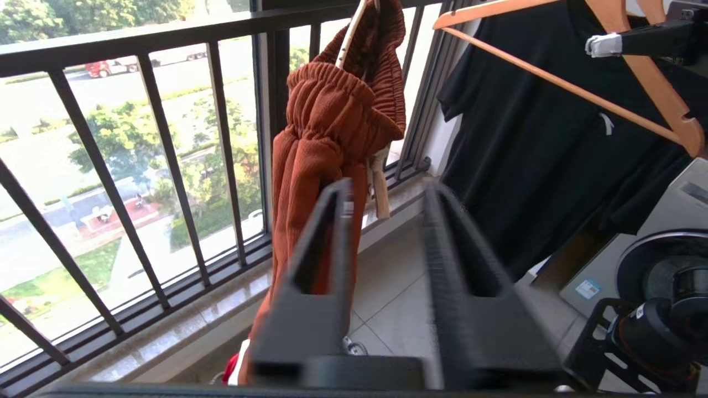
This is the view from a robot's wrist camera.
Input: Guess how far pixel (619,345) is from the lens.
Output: 52.1 cm from the camera.
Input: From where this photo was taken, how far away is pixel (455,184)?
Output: Roughly 94.8 cm from the viewpoint.
